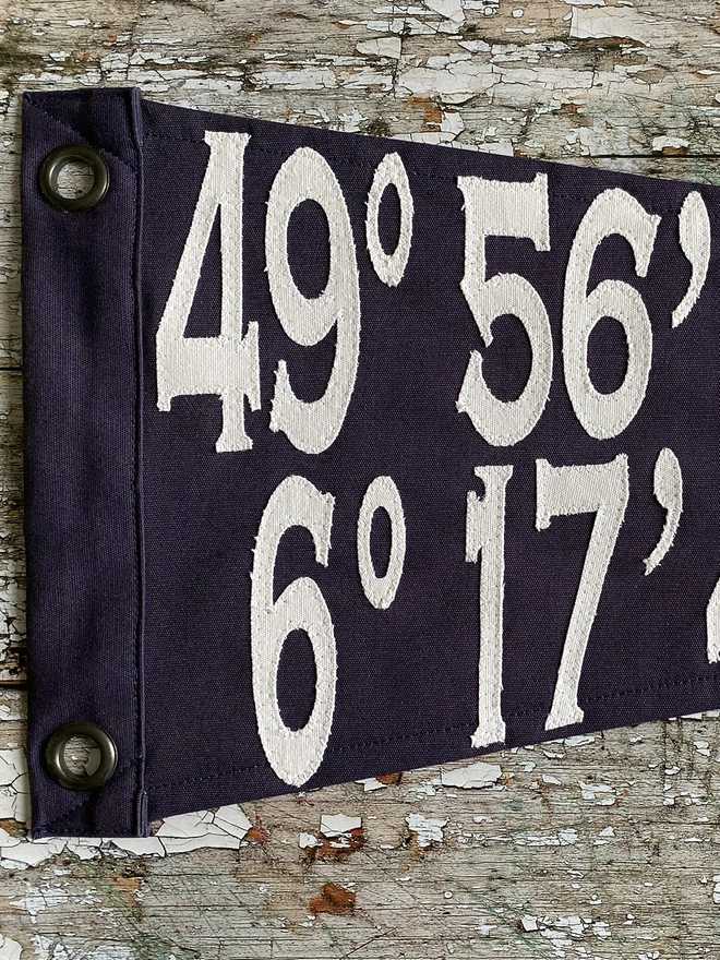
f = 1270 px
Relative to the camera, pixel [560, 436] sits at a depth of 411 millimeters.
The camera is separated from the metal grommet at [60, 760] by 389 millimeters.
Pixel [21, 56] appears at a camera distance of 401 millimeters.
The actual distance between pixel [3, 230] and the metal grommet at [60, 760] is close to 166 millimeters.
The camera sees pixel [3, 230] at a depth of 398 millimeters.
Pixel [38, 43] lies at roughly 401 millimeters from the camera.
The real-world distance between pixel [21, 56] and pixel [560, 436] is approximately 210 millimeters.
